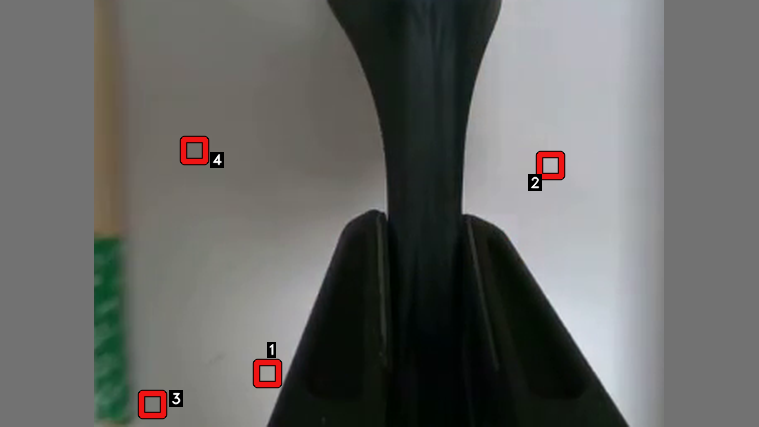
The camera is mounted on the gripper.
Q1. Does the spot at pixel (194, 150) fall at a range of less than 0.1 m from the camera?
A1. No.

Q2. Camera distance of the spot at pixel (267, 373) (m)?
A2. 0.22 m.

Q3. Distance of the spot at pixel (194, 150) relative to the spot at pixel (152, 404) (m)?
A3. 0.11 m.

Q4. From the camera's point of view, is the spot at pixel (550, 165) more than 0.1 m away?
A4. Yes.

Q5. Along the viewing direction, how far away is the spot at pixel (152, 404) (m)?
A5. 0.22 m.

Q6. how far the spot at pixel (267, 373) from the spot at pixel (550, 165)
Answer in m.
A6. 0.14 m.

